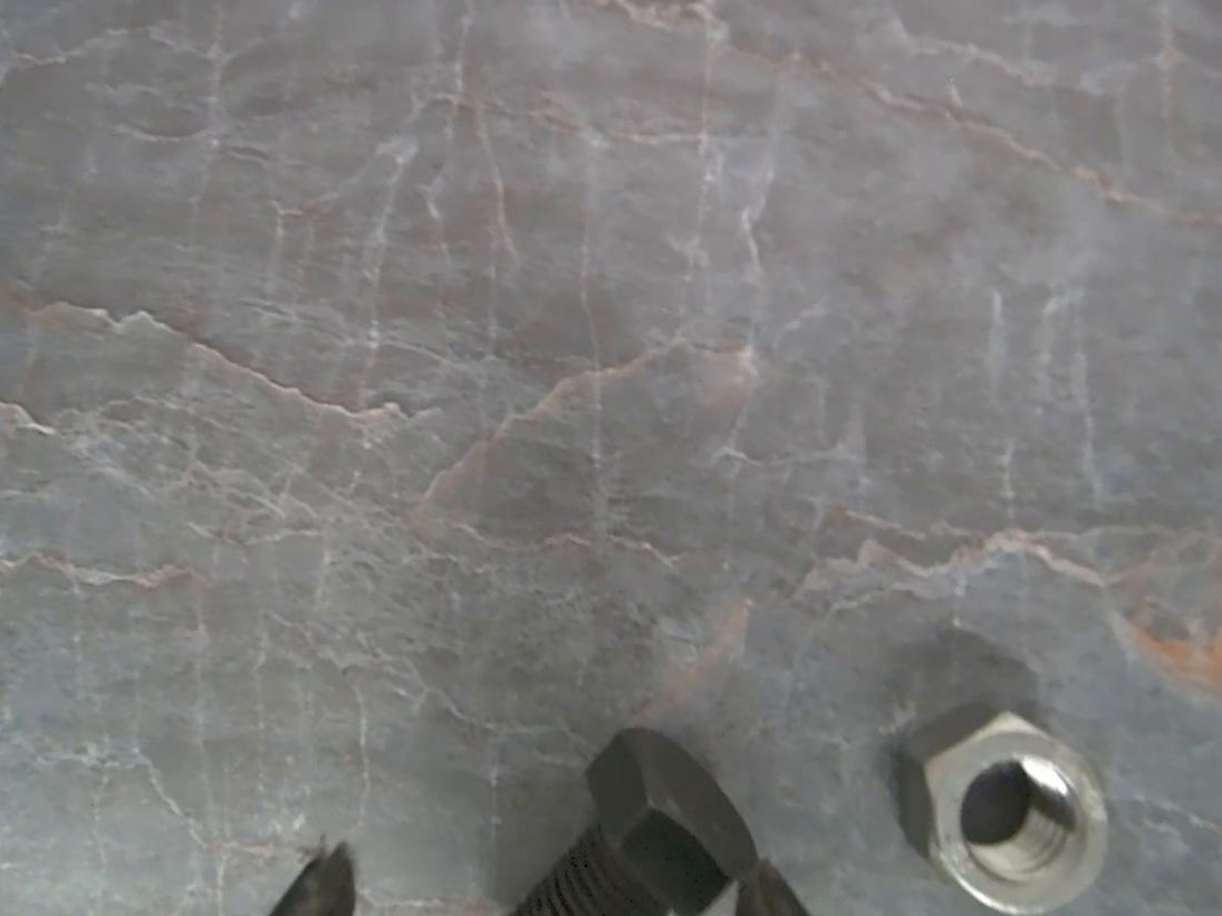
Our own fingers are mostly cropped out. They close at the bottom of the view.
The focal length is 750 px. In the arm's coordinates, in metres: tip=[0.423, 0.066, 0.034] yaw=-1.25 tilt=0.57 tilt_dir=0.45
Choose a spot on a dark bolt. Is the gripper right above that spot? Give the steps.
Dark bolt: pixel (662, 850)
Going straight down, the gripper lands at: (548, 819)
Gap right in the image ≈ 0.016 m
Gap up in the image ≈ 0.003 m
Image right, in the arm's axes = (cos(yaw), sin(yaw)) = (cos(-1.25), sin(-1.25)) = (0.315, -0.949)
Image up, in the arm's axes = (-sin(yaw), cos(yaw)) = (0.949, 0.315)
Move = gap right × image right + gap up × image up = 0.016 × (0.315, -0.949) + 0.003 × (0.949, 0.315) = (0.008, -0.014) m
New position = tip + move = (0.423, 0.066) + (0.008, -0.014) = (0.431, 0.052) m
Distance to move = √(0.008² + (-0.014)²) = 0.016 m
Lined up (within 0.02 m)? 0.016 < 0.02, so yes
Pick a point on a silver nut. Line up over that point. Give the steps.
Silver nut: pixel (1003, 794)
Going straight down, the gripper lands at: (548, 819)
Gap right in the image ≈ 0.069 m
Gap up in the image ≈ 0.005 m
Image right, in the arm's axes = (cos(yaw), sin(yaw)) = (cos(-1.25), sin(-1.25)) = (0.315, -0.949)
Image up, in the arm's axes = (-sin(yaw), cos(yaw)) = (0.949, 0.315)
Move = gap right × image right + gap up × image up = 0.069 × (0.315, -0.949) + 0.005 × (0.949, 0.315) = (0.026, -0.064) m
New position = tip + move = (0.423, 0.066) + (0.026, -0.064) = (0.449, 0.002) m
Distance to move = √(0.026² + (-0.064)²) = 0.069 m
Lined up already (within 0.02 m)? 0.069 ≥ 0.02, so no
